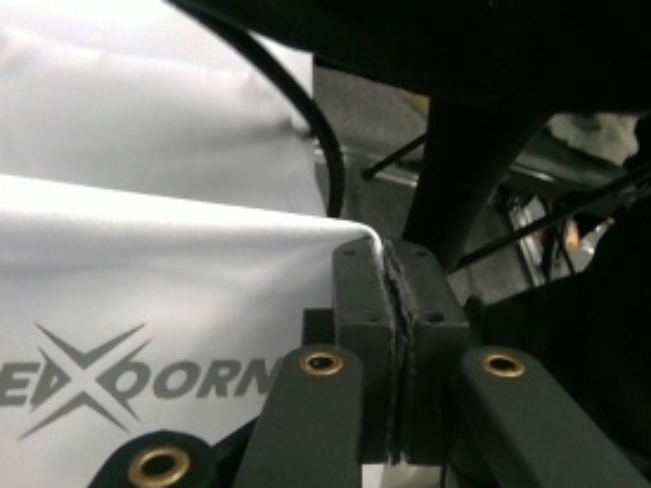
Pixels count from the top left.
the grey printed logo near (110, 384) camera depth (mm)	144
